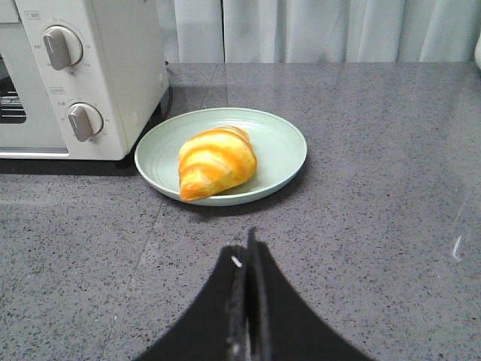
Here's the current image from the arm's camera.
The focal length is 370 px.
Which way do you shift the gripper sideways to narrow the gap between it and the plate at 278,142?
A: left
B: right
B
The gripper should back off from the bread at 218,159; which way should it move sideways?
A: right
B: left
A
Would 40cm of travel straight ahead put the fingertips further forward than the bread at 218,159?
A: No
B: Yes
B
